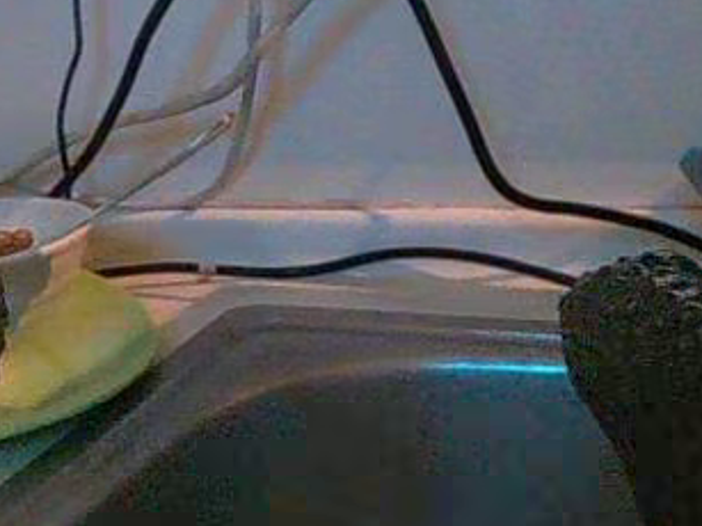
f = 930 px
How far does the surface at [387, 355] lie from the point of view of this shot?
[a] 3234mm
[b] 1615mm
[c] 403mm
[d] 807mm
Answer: c
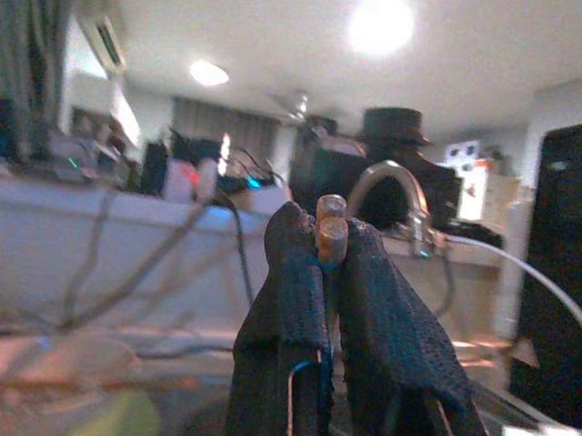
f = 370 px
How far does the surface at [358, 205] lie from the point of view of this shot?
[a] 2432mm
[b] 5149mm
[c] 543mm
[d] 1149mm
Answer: c
